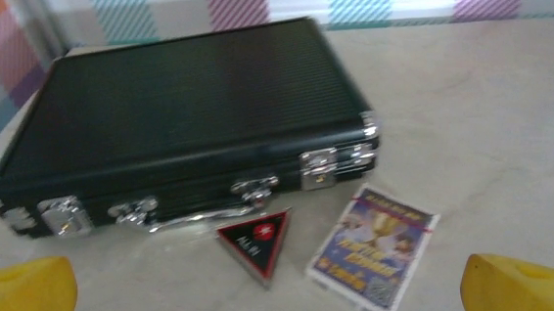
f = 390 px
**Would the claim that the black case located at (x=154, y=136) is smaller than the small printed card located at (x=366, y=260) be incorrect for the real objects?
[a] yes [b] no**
a

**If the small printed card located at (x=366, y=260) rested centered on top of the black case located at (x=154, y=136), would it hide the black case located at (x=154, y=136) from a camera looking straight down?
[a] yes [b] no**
b

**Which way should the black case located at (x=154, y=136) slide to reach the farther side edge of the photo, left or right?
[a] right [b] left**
a

